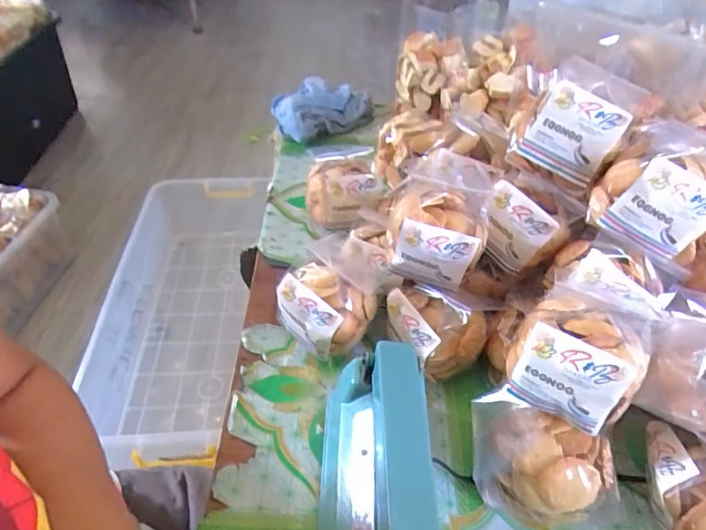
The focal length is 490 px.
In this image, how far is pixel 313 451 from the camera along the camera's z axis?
0.437 meters

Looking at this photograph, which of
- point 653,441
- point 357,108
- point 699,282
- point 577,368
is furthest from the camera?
point 357,108

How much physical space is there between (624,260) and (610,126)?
0.387ft

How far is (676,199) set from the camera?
15.28 inches

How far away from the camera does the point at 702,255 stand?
0.430 metres

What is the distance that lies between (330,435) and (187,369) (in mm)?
857

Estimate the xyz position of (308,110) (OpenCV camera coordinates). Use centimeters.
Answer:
(-7.3, -25.3, 80.1)

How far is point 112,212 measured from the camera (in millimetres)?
1728

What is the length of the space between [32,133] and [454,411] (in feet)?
6.594

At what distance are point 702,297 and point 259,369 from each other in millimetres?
409

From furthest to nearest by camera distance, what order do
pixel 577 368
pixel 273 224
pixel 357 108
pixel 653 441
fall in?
pixel 357 108
pixel 273 224
pixel 653 441
pixel 577 368

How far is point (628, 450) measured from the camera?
45.9 cm

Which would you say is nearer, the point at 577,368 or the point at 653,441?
the point at 577,368

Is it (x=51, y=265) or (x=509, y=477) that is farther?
(x=51, y=265)

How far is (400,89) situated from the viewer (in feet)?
2.641

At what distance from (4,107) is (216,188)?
93.1 centimetres

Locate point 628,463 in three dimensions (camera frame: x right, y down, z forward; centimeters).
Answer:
(25.4, 18.3, 45.2)

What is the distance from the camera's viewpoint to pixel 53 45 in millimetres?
1888

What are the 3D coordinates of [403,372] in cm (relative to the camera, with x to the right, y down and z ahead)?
(3.9, 8.2, 37.5)

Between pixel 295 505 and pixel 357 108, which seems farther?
pixel 357 108

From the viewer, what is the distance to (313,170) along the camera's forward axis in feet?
2.143

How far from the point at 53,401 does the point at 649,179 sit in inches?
19.40

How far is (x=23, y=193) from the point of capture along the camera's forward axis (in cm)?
132.7
